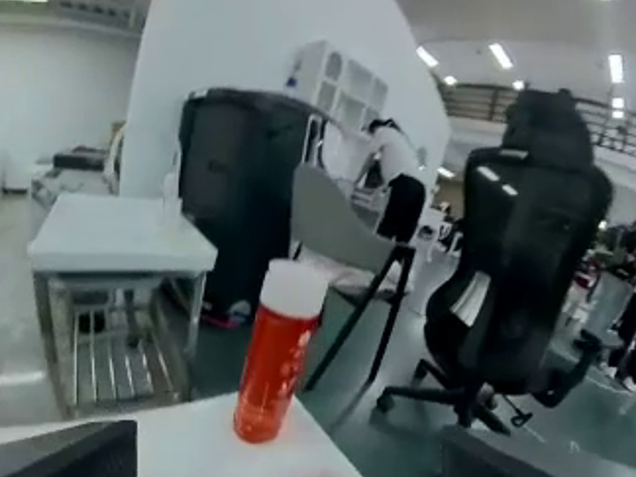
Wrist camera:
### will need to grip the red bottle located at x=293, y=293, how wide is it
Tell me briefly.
The width of the red bottle located at x=293, y=293 is 51 millimeters.

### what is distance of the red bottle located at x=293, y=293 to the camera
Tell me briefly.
The red bottle located at x=293, y=293 has a depth from the camera of 245 millimeters.

